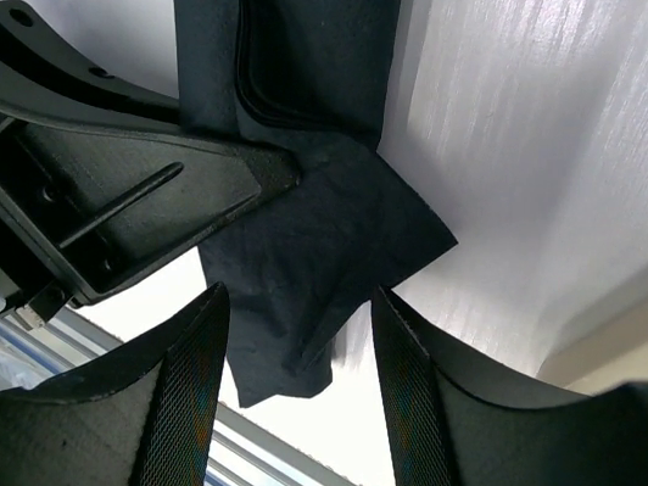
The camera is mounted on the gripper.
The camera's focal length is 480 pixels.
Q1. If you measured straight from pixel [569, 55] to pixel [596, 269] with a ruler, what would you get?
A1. 5.8 cm.

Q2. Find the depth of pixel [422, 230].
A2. 14.8 cm.

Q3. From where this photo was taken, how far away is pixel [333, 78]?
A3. 13.9 cm.

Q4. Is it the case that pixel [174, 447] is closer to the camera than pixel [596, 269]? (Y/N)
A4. Y.

